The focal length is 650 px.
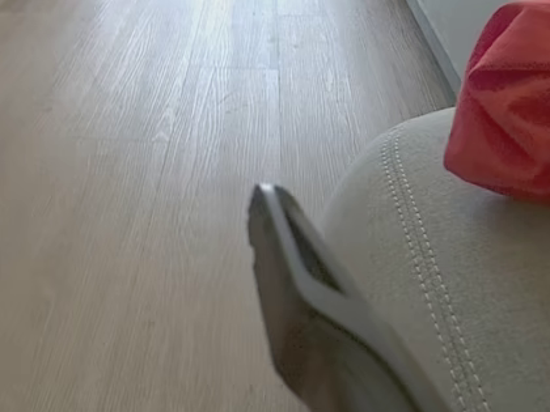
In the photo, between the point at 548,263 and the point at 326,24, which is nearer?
the point at 548,263

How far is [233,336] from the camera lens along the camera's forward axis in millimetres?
780

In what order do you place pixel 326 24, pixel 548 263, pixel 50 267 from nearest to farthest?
pixel 548 263 < pixel 50 267 < pixel 326 24

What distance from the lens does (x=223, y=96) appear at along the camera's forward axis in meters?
1.245

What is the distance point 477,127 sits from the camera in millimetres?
361

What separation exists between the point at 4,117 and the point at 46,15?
1.785 ft

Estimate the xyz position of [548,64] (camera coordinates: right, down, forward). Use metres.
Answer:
(0.124, -0.067, 0.336)

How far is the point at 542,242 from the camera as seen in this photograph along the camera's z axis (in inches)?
14.49

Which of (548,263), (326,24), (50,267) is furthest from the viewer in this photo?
(326,24)

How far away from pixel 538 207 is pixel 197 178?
68.5 centimetres

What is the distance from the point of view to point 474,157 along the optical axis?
0.364m

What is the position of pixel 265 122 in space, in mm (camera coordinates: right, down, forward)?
(-18, -145, 1168)

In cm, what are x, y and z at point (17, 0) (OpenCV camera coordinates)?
(-69.5, -55.7, 164.3)

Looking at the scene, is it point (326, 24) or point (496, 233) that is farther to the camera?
point (326, 24)

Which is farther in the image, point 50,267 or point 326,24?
point 326,24

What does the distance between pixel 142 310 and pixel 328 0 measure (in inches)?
44.38

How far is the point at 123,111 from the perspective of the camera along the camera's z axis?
1.176m

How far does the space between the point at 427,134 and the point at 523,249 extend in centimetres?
13.6

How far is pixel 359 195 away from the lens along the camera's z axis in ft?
1.571

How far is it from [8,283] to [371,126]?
66.2 centimetres

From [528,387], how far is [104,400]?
489 millimetres

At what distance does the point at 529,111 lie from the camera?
0.341m

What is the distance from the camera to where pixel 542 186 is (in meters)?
0.346
